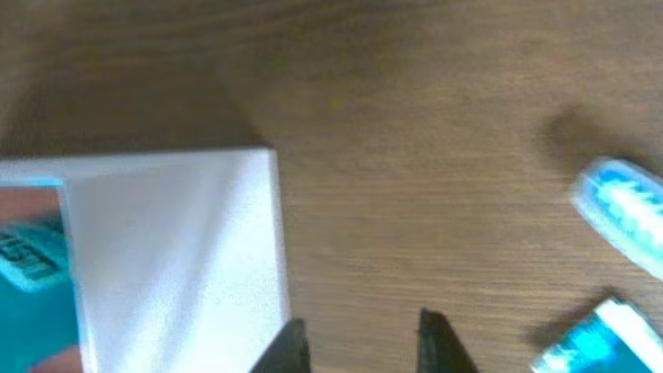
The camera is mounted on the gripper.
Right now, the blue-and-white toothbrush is 3.6in from the gripper tips.
